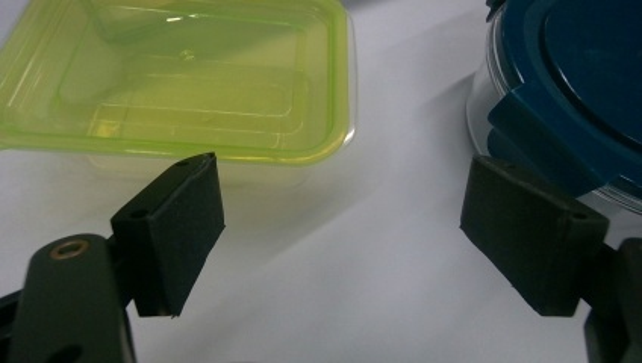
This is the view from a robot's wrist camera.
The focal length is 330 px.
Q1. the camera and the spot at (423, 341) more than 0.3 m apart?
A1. no

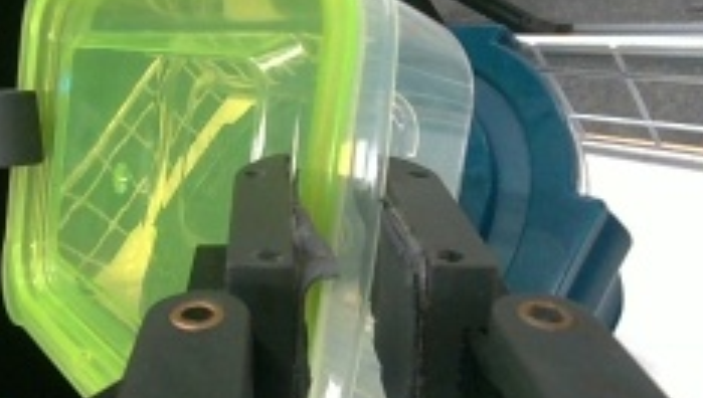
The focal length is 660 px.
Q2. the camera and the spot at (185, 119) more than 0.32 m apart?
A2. no

